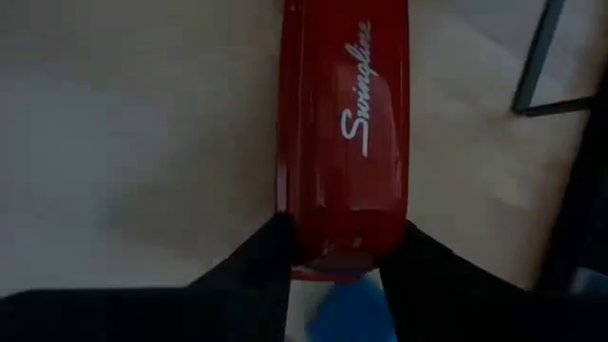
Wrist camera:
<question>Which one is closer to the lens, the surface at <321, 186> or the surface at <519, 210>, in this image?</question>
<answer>the surface at <321, 186></answer>
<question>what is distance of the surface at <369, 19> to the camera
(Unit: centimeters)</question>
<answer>about 7.7cm</answer>
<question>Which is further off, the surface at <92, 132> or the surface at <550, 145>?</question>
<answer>the surface at <550, 145></answer>
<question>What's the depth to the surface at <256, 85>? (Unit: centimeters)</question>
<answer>about 14.3cm</answer>
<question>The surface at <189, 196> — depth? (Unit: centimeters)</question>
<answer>about 13.7cm</answer>
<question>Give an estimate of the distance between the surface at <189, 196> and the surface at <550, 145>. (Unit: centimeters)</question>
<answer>about 21.9cm</answer>
